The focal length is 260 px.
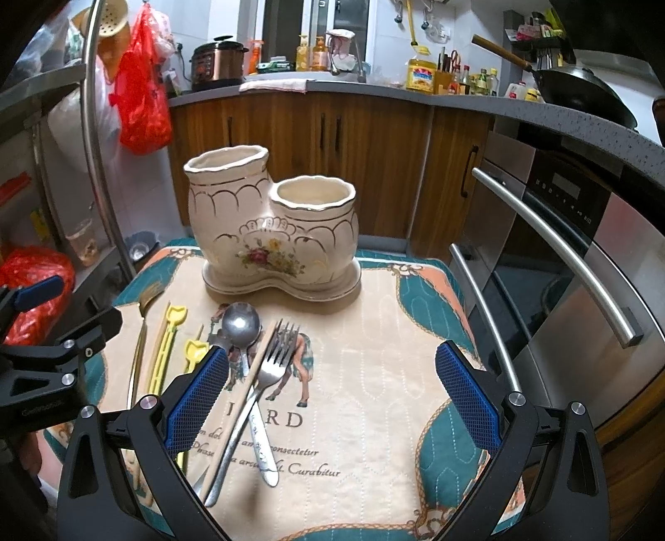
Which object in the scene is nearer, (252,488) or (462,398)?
(462,398)

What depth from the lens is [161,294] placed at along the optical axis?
0.271 meters

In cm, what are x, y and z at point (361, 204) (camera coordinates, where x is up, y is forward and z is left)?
(32.0, 112.4, -13.1)

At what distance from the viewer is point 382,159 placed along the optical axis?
98.2 centimetres

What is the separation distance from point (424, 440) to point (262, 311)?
0.202 meters

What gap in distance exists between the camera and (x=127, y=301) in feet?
0.817

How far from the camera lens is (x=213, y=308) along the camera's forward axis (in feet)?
0.869

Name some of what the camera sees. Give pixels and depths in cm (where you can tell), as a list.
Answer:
- steel handle [566,248]
- patterned mat [374,375]: 21.3 cm
- spoon [241,325]: 23.5 cm
- cream ceramic two-pot utensil holder [270,233]: 22.6 cm
- fork [274,354]: 22.5 cm

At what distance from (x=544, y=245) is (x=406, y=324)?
0.296 metres

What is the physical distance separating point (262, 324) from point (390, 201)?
0.990 metres

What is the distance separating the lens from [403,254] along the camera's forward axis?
1270mm

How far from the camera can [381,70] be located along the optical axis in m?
1.067

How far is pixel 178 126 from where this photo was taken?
88.3 cm

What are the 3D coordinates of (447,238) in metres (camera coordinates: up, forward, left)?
(0.115, 0.736, -0.358)

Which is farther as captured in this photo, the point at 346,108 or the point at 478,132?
the point at 346,108

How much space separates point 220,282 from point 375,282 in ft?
0.601

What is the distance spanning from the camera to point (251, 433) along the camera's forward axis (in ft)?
0.538
